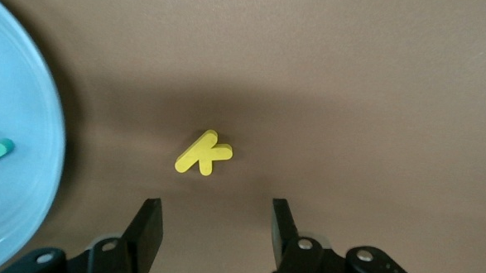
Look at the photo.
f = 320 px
### What is the current distance between the fingertips and the blue plate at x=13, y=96? I need it in inches. No need to be exact. Return JSON.
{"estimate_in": 5}

